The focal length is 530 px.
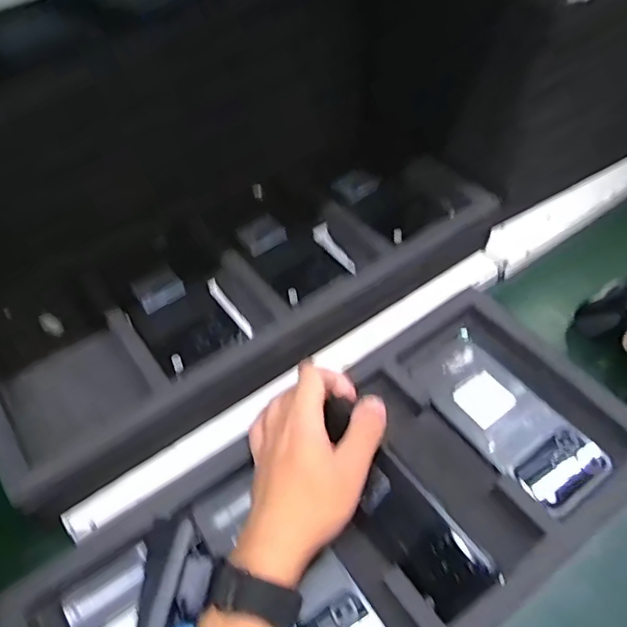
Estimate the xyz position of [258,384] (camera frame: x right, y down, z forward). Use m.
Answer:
(-0.044, 0.057, 0.418)

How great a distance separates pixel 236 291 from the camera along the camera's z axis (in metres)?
0.47

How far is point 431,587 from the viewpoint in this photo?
0.37 meters

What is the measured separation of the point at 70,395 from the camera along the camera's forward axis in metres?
0.40

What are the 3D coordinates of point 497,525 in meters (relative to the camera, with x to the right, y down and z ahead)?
(0.139, 0.162, 0.402)

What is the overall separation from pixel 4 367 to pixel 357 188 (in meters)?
0.37

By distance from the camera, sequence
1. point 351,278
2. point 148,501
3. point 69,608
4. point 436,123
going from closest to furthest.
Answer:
point 69,608 < point 148,501 < point 351,278 < point 436,123

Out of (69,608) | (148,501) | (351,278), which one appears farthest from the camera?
(351,278)

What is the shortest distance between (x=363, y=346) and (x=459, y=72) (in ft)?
0.91

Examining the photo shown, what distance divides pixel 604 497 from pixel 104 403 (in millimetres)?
387

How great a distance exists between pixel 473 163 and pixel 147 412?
0.40 m

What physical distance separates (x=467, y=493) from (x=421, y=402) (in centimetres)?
8.1

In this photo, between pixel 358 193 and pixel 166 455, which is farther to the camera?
pixel 358 193

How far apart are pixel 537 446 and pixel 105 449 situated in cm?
33.7

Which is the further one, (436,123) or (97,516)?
(436,123)

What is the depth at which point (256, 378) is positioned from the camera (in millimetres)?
417

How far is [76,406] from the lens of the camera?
0.39m

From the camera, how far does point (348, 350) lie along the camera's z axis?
498 mm

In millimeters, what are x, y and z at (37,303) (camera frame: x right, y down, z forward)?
(-246, -9, 459)

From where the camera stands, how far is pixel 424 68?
540mm

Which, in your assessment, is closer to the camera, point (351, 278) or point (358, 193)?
point (351, 278)

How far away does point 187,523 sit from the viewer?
31.7 cm

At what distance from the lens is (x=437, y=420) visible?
17.97 inches
